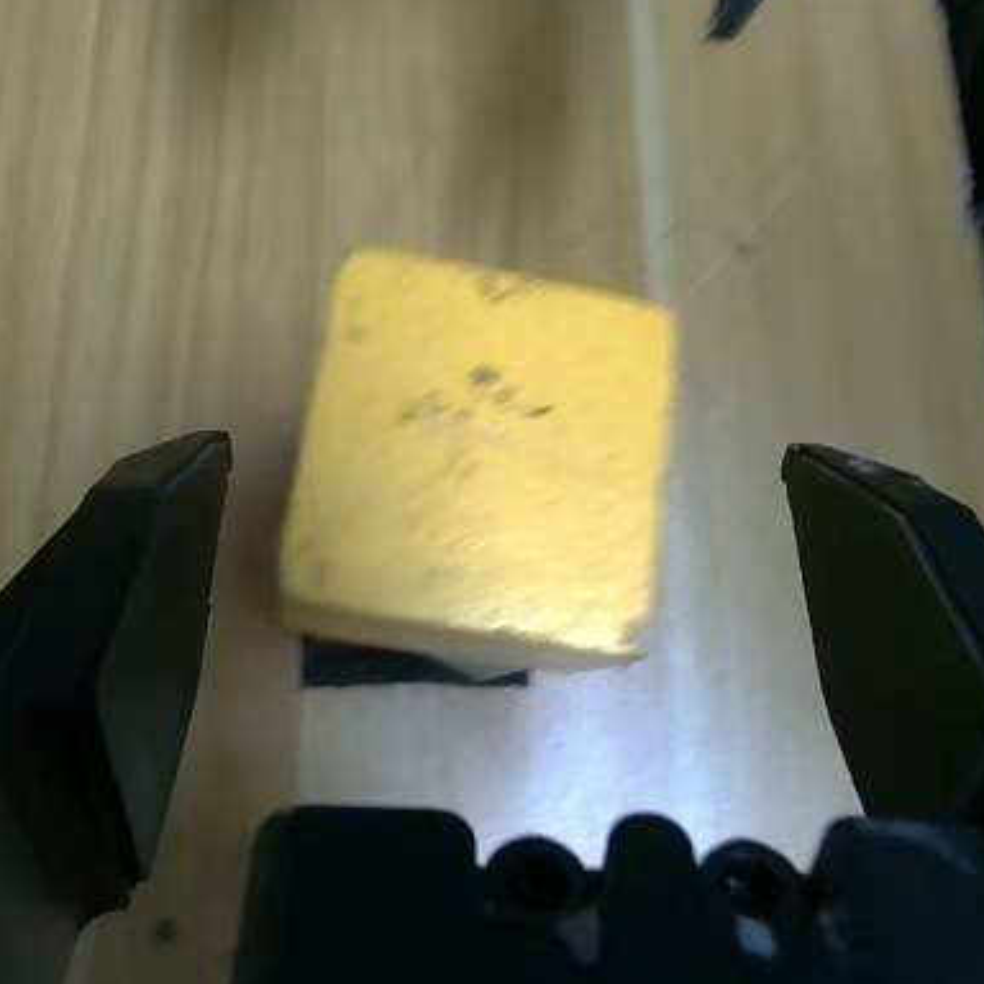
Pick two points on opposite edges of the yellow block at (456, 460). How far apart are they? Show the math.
Real size ≈ 3.8 cm
Edges: (306, 435), (660, 495)
Apparent size = √((660 - 306)² + (495 - 435)²) = 359 px
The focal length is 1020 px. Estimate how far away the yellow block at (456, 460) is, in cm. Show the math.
Depth = focal length × real size / apparent size = 1020 × 3.8 / 359 = 10.8 cm
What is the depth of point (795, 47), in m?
0.273
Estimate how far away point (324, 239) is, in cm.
24.1
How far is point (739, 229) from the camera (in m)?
0.255
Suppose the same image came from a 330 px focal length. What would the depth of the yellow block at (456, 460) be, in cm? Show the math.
Depth = focal length × real size / apparent size = 330 × 3.8 / 359 = 3.5 cm
